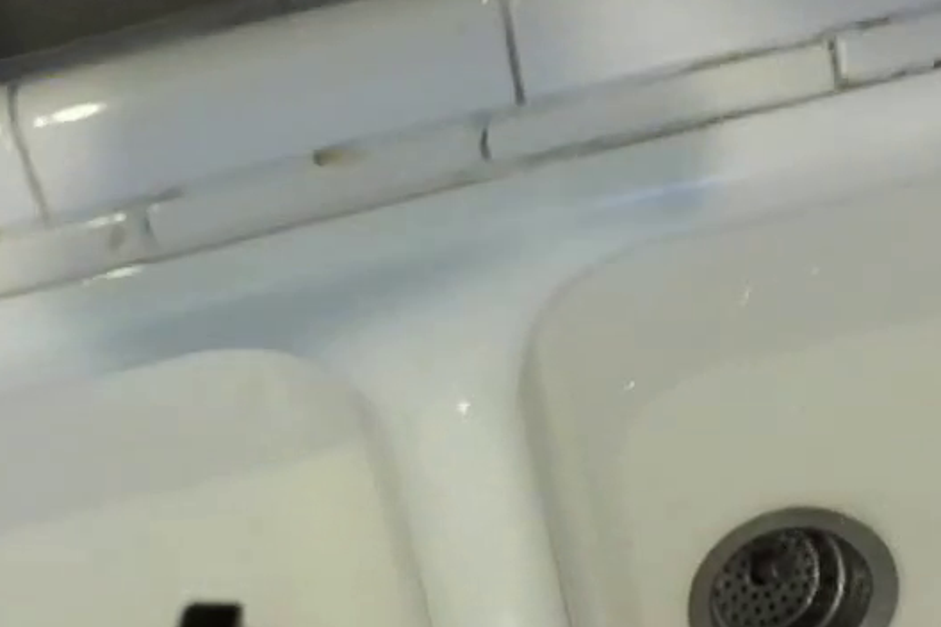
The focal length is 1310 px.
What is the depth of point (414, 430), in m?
0.479
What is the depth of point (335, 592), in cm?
70.4
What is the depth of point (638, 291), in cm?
63.1
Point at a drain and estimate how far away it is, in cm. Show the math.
Position in the image: (797, 579)
Opposite edges: (690, 617), (895, 577)
Size in pixels = sqrt((895 - 690)**2 + (617 - 577)**2) = 209 px
Physical size ~ 11.1 cm
Distance from the camera = focal length * physical size / size in pixels = 1310 * 11.1 / 209 = 69.6 cm
